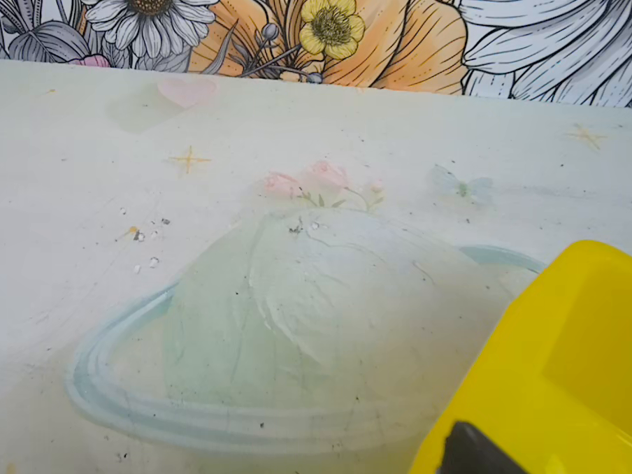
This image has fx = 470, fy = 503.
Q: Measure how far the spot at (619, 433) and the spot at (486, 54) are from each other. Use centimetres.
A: roughly 31.8 cm
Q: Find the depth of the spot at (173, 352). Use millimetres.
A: roughly 232 mm
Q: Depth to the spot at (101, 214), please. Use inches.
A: roughly 11.3 in
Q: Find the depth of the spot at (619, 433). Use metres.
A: roughly 0.240 m
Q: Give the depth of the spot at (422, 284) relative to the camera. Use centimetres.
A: roughly 29.4 cm
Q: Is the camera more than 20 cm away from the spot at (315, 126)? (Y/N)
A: Y
